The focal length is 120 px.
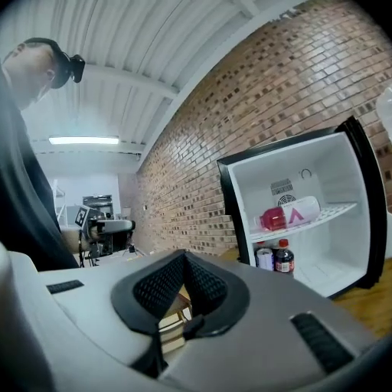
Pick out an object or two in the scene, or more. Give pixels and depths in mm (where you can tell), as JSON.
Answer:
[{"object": "small can", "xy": [265, 258], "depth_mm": 315}, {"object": "pink drink bottle", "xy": [286, 214], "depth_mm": 272}, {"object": "red cap", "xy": [283, 243], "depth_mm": 300}, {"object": "wire shelf", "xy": [334, 210]}]

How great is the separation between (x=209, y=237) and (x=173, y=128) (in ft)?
4.90

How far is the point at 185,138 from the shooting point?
1307 millimetres

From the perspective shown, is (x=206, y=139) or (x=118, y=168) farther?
(x=118, y=168)

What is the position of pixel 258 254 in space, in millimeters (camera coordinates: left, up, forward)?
(-206, -191, 335)

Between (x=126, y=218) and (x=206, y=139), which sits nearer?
(x=206, y=139)

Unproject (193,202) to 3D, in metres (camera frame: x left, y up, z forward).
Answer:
(0.030, -0.074, 1.297)

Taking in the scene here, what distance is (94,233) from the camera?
0.771ft

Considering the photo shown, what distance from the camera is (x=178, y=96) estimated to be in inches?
51.18

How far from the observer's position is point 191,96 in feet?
3.73

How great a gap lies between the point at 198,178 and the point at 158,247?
1794 mm

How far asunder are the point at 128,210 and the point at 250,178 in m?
4.04

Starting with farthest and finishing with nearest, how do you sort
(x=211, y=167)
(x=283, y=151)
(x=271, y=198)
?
(x=211, y=167) > (x=271, y=198) > (x=283, y=151)

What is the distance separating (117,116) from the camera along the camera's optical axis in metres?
1.53

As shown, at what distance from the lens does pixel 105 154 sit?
226.2 cm

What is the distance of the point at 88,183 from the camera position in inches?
156.49

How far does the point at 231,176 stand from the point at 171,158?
143.7cm

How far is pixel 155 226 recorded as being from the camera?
2.18 metres
